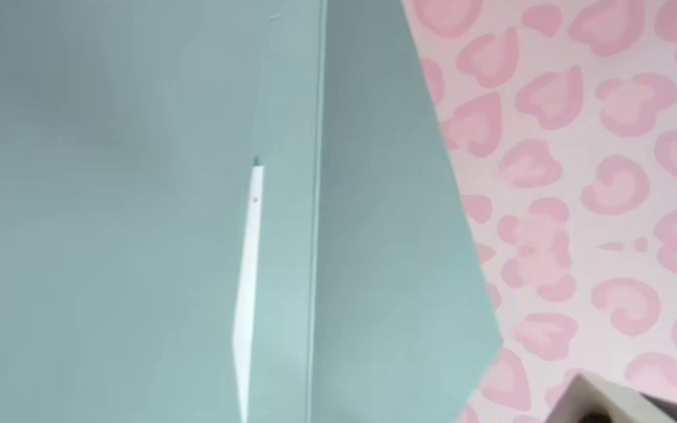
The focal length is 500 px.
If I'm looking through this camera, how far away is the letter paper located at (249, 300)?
roughly 15.8 centimeters
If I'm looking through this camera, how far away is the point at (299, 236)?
roughly 15.9 centimeters
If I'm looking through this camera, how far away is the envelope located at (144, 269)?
roughly 14.5 centimeters
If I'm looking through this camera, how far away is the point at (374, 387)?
roughly 17.8 centimeters
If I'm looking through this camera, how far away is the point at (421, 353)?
roughly 18.0 centimeters
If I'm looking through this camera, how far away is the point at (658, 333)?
roughly 64.5 centimeters
